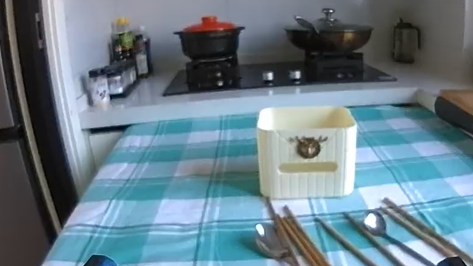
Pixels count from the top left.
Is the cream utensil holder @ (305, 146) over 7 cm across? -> Yes
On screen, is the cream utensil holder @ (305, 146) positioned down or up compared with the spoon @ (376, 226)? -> Up
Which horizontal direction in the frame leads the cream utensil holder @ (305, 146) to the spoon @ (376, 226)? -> Right
